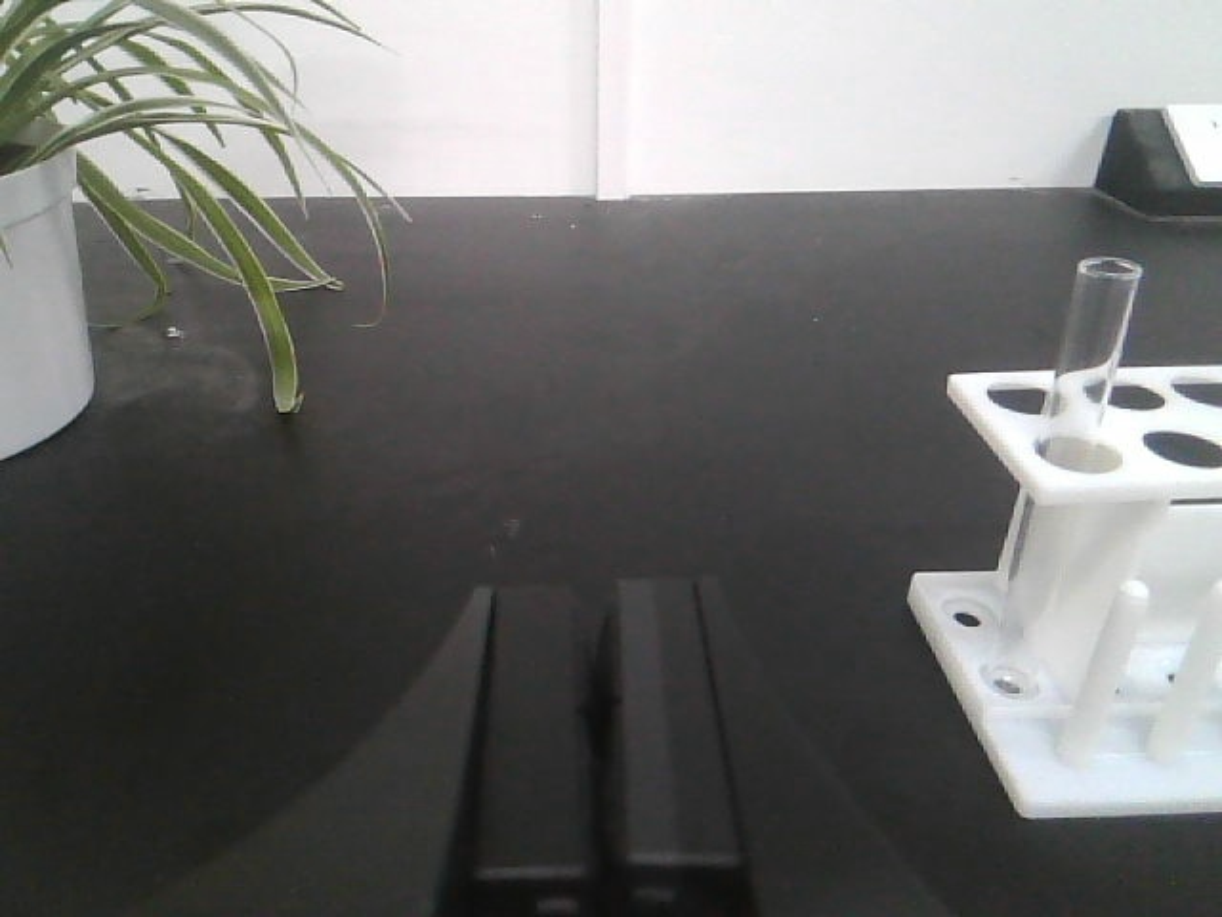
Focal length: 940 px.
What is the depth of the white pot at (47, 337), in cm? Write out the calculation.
True size: about 13.4 cm
Opposite edges: (47, 159), (47, 438)
Size in the image = 438 - 159 = 279 px
Distance from the camera = focal length * true size / size in the image = 940 * 13.4 / 279 = 45.1 cm
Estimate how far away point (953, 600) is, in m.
0.35
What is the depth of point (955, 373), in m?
0.54
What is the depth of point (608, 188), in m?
0.82
